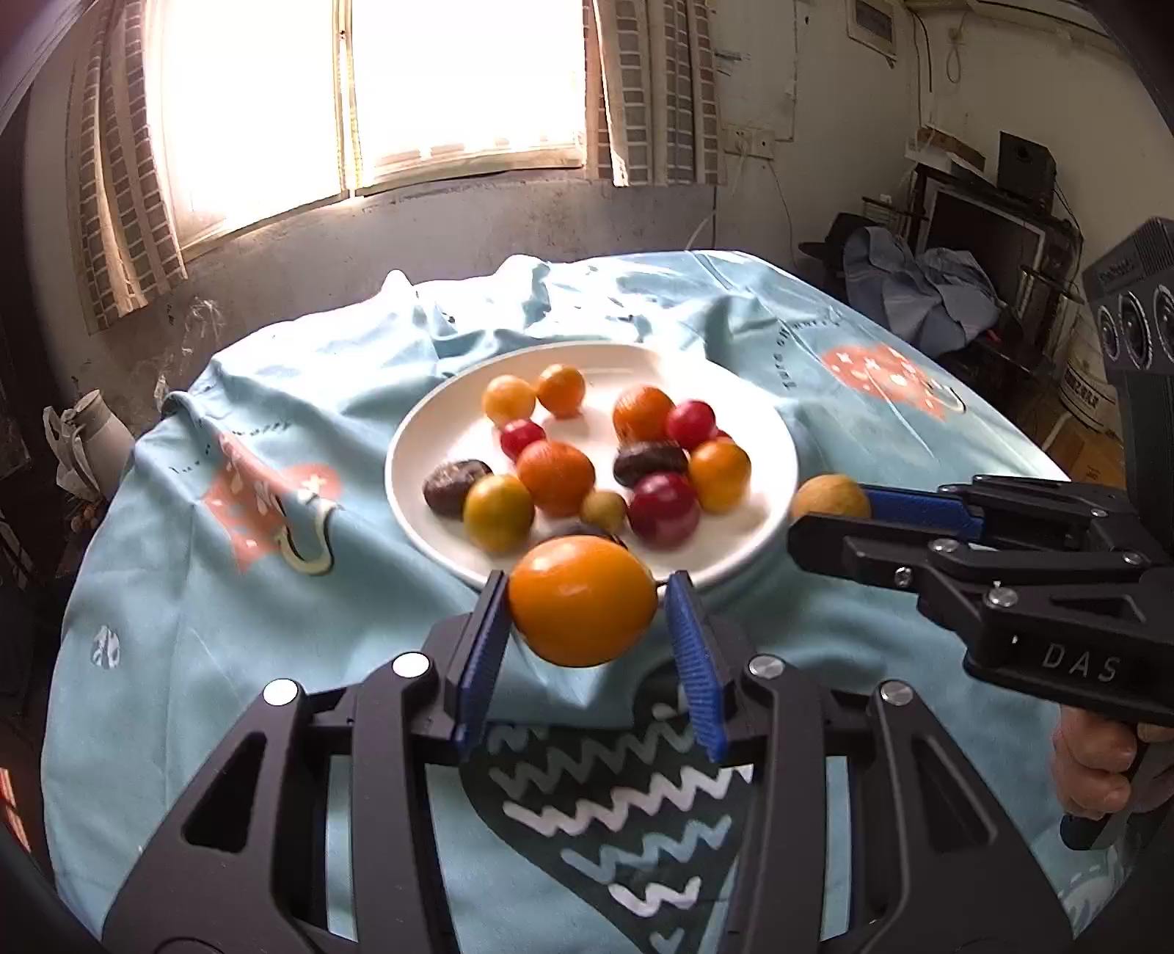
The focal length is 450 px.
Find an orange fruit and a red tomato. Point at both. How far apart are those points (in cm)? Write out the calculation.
Orange fruit: pixel (580, 594), depth ≈ 10.2 cm
Red tomato: pixel (690, 422), depth ≈ 25.0 cm
Offset across the image ≈ 8.1 cm
Depth offset = 25.0 - 10.2 = 14.8 cm
Distance = √(offset across the image² + depth offset²) = √(8.1² + 14.8²) = 16.9 cm
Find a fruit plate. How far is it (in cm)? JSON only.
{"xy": [446, 425], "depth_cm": 30.9}
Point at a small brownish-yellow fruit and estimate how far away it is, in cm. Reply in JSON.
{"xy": [837, 494], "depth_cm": 12.0}
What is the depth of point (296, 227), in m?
0.77
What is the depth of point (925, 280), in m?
0.85
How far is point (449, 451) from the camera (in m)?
0.30
